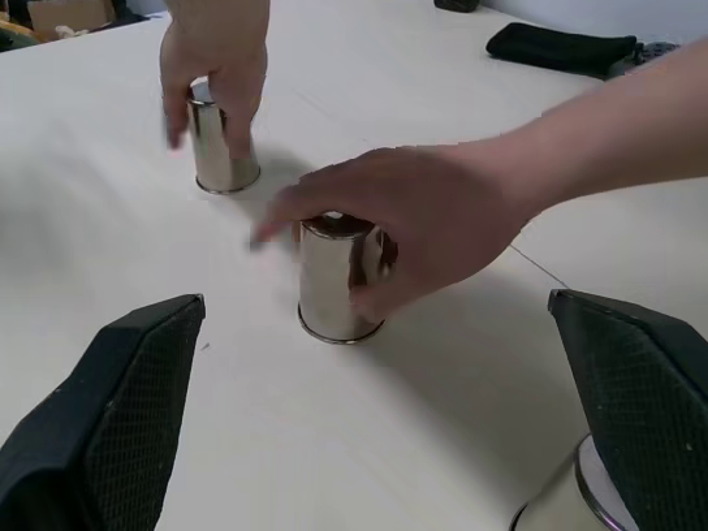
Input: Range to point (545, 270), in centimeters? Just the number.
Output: 35.4
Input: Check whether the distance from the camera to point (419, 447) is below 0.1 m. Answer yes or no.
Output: no
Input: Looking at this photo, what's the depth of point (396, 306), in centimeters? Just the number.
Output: 26.7
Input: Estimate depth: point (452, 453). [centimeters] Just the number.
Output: 26.0
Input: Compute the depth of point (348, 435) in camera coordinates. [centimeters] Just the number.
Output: 26.7
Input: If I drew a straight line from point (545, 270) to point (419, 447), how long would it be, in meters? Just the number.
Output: 0.161
